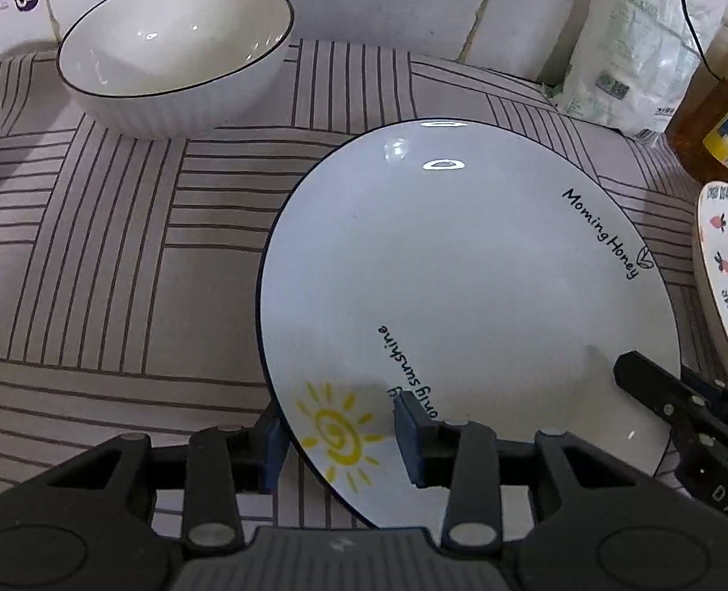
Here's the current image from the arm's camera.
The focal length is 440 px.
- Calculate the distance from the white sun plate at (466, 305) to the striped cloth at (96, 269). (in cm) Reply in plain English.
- The distance is about 17.0 cm.
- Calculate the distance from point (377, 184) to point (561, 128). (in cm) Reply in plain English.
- The distance is about 17.4 cm.
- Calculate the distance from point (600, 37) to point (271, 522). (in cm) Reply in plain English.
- The distance is about 33.2 cm.
